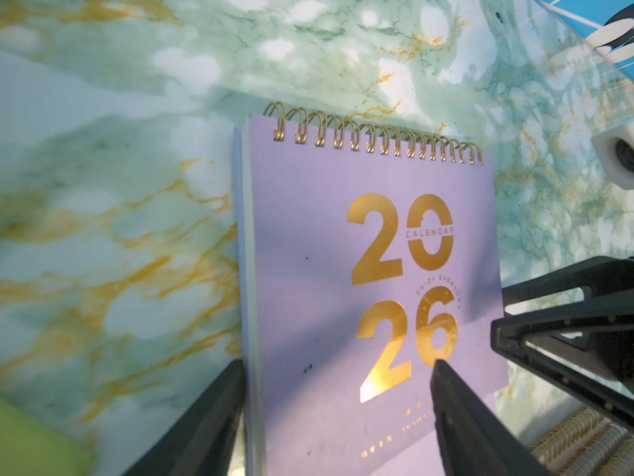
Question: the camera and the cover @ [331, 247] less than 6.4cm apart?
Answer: no

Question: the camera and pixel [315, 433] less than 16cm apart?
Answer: yes

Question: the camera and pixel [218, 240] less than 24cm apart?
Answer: yes

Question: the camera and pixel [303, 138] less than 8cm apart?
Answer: no

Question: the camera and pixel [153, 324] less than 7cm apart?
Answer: no

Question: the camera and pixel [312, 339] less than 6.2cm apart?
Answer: no

